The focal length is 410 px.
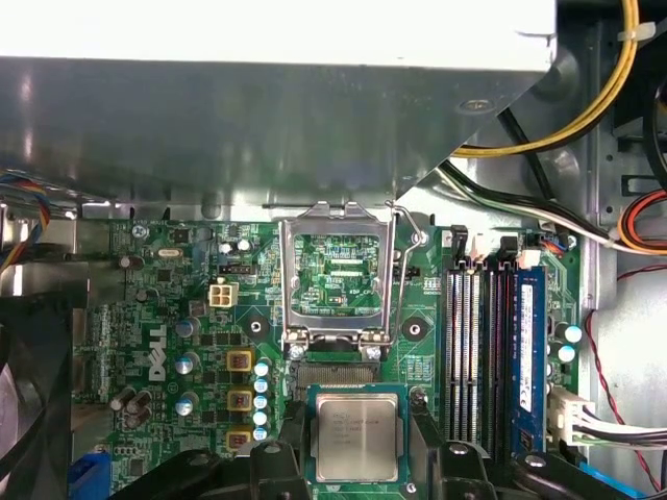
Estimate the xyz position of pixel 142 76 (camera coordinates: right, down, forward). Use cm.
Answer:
(-2.9, -2.7, 6.1)

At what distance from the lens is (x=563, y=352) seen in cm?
18.9

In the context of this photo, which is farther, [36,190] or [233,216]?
[233,216]

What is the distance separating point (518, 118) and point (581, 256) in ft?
0.254

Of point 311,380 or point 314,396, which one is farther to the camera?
point 311,380

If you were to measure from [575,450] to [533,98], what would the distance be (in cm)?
17.0

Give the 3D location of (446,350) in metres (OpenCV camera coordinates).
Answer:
(0.053, 0.045, 0.193)

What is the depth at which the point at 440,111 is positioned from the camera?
7.2 cm

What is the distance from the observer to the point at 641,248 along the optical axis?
178 millimetres

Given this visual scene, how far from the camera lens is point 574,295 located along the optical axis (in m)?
0.198

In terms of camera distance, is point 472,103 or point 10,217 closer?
point 472,103

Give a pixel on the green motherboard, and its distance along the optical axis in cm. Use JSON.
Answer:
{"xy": [157, 314], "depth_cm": 19.4}

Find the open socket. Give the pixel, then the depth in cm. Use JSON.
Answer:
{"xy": [336, 369], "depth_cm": 19.3}

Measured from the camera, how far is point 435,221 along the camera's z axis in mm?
205

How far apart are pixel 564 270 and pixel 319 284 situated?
0.390ft

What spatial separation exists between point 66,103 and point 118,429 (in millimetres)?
172

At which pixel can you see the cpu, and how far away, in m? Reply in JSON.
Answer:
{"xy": [356, 441], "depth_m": 0.149}

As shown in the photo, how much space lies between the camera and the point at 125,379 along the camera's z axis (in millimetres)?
194

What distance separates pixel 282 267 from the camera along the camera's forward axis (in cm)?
19.0

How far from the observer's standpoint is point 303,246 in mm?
197
